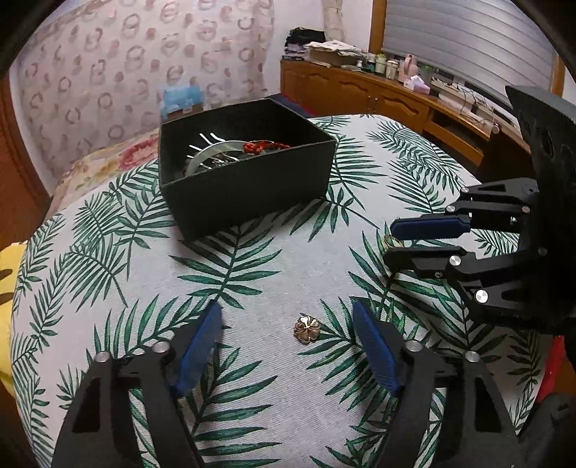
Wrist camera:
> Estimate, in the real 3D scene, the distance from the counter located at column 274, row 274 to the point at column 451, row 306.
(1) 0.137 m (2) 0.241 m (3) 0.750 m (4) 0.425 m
1
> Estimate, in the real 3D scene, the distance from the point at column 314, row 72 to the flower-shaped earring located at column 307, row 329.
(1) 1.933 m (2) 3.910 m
1
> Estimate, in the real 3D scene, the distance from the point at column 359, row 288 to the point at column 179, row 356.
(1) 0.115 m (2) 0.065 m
1
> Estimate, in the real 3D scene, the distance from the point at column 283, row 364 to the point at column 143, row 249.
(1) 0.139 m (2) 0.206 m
1
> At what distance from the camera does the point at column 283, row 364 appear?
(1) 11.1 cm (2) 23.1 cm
1
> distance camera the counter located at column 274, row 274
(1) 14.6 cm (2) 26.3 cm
1
